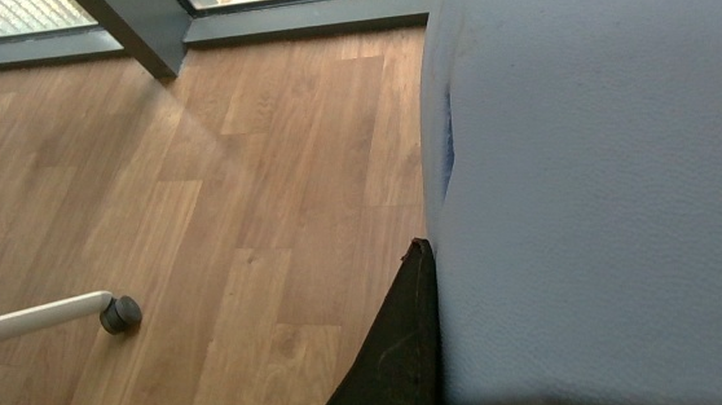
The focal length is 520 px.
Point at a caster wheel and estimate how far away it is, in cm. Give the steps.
Location: (124, 315)
Endpoints: (111, 298), (126, 328)
Size in the image = sqrt((126 - 111)^2 + (328 - 298)^2) = 34 px
Real size ≈ 5.4 cm
Distance = focal length * real size / size in the image = 520 * 5.4 / 34 = 82.6 cm
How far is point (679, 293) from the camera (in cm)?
6.1
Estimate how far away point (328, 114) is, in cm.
95.9
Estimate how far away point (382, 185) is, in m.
0.842
